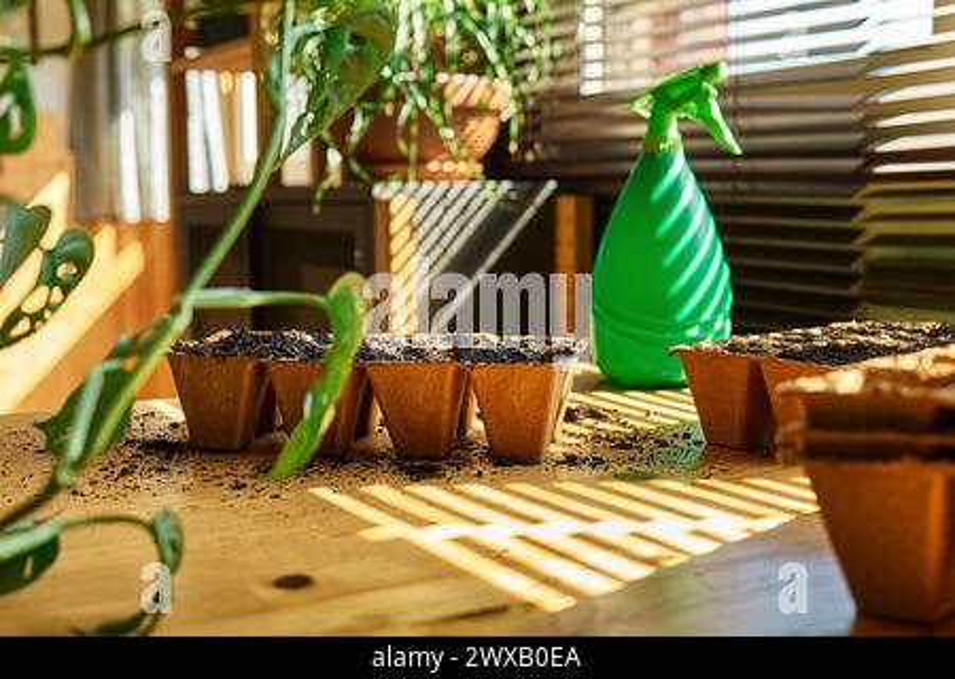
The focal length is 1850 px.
Between the row of peat pots at (378,387) and the terracotta flower pot at (431,147), how far is it? Reply in plain English.
Just about 90 centimeters.

How far from the spray bottle nozzle at (686,105) is the pot filled with dark soil at (521,391)? Reply in plain English.
Estimated: 38 centimeters.

How far is the point at (406,225) from where the picture was taken? Reply in plain English.
Around 196 centimeters.

How far is it from the point at (417,287) over to the green spray bottle at (665,245)? Reply in plain English.
Looks like 58 centimeters.

Work out how far the terracotta flower pot at (431,147) is from the camera's viewpoint. Reply in plain English.
204 centimeters or so.

